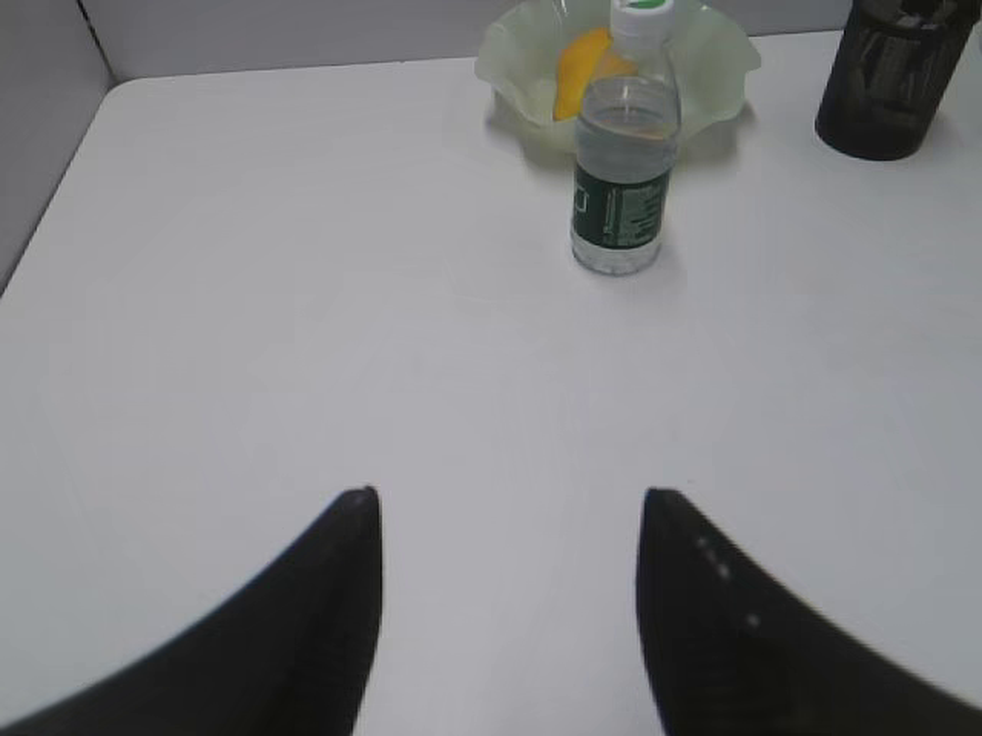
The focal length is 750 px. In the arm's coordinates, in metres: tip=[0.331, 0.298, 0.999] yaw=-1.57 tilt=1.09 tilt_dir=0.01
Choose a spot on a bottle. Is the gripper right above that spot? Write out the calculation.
Bottle: pixel (629, 121)
Spot straight below the gripper: below the picture
Offset right in the picture ≈ 0.067 m
Offset up in the picture ≈ 0.311 m
Picture right, in the arm's axes = (cos(yaw), sin(yaw)) = (cos(-1.57), sin(-1.57)) = (0.001, -1.000)
Picture up, in the arm's axes = (-sin(yaw), cos(yaw)) = (1.000, 0.001)
Move = offset right * picture right + offset up * picture up = 0.067 * (0.001, -1.000) + 0.311 * (1.000, 0.001) = (0.311, -0.067) m
New position = tip + move = (0.331, 0.298) + (0.311, -0.067) = (0.642, 0.231) m
Distance to move = sqrt(0.311^2 + (-0.067)^2) = 0.318 m
Lined up (within 0.02 m)? 0.318 >= 0.02, so no
